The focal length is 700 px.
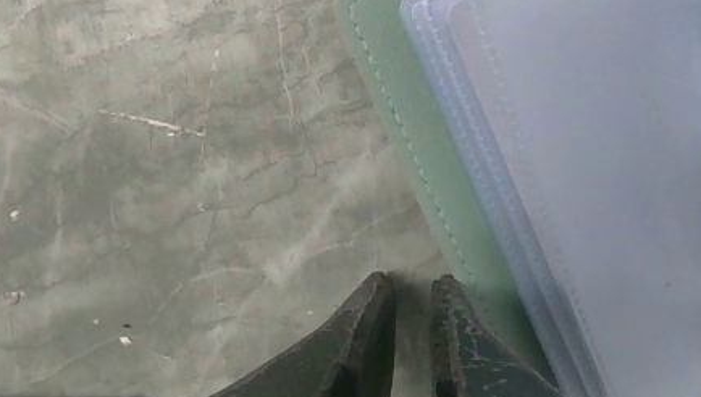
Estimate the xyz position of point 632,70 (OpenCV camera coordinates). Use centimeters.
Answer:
(4.9, -2.3, 11.7)

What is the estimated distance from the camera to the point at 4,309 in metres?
0.167

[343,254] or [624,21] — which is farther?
[343,254]

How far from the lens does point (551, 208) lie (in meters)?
0.121

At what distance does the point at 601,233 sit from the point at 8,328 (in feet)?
0.435

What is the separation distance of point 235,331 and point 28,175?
5.5 centimetres

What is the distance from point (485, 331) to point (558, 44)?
50 mm

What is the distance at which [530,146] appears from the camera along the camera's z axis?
0.119 meters

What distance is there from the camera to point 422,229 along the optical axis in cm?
14.8

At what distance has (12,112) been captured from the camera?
15.3 centimetres

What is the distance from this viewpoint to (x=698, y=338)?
0.427 ft

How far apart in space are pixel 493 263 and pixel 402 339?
2.7cm

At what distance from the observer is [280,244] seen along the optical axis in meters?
0.153

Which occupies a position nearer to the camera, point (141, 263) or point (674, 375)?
point (674, 375)

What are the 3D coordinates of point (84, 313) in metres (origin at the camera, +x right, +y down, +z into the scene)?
(-0.059, 0.026, 0.164)

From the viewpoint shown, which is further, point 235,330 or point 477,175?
point 235,330

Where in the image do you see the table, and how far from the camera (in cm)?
(49, 58), 14.9 cm

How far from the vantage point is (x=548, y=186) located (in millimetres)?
121
